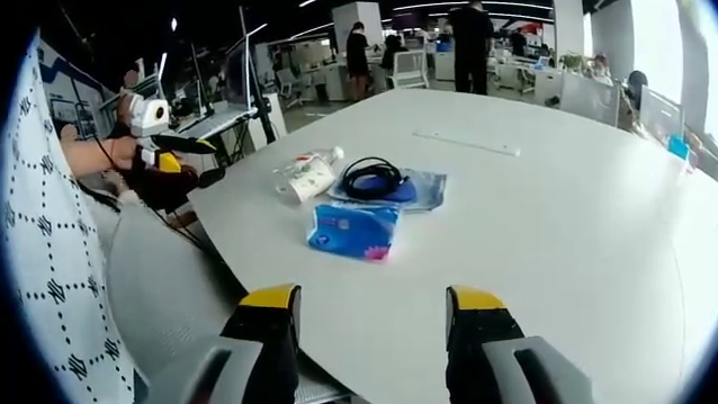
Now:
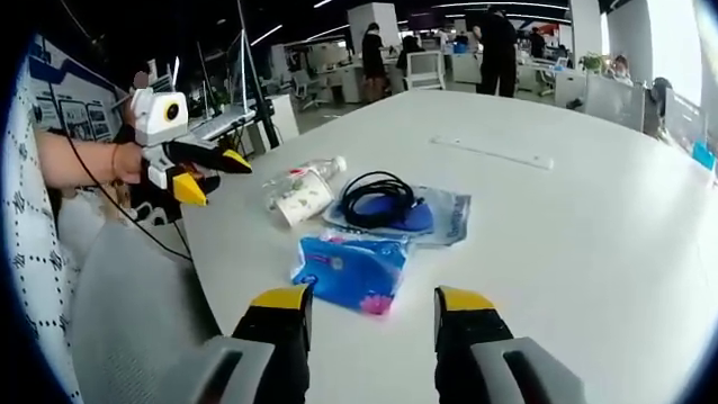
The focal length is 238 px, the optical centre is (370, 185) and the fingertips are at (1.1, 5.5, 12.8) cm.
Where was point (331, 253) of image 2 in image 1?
[339, 217]
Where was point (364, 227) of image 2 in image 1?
[362, 199]
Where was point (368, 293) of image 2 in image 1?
[370, 244]
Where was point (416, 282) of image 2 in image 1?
[407, 237]
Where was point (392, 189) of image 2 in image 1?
[383, 171]
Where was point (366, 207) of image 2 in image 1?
[363, 184]
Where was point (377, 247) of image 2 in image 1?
[376, 210]
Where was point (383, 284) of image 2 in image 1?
[381, 237]
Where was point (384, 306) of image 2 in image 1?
[383, 253]
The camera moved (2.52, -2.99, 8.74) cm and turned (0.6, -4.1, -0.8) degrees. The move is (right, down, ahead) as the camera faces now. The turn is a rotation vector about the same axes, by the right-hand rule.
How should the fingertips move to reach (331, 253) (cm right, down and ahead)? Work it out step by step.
Match in image 1: (339, 217)
Lens distortion: too large to triangulate
Depth by eye: about 27.2 cm
Right of the camera: about -4.6 cm
Down from the camera: about 8.2 cm
Offset = (right, down, depth) - fingertips = (-4.6, 8.2, 27.2) - (1.1, 5.5, 12.8) = (-5.7, 2.7, 14.4) cm
Between the fingers? no
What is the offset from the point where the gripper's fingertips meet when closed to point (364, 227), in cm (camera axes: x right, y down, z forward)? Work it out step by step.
Match in image 1: (362, 199)
Lens distortion: too large to triangulate
Depth by eye: about 33.3 cm
Right of the camera: about -0.8 cm
Down from the camera: about 6.1 cm
Offset = (right, down, depth) - fingertips = (-0.8, 6.1, 33.3) - (1.1, 5.5, 12.8) = (-1.9, 0.6, 20.5) cm
Between the fingers? no
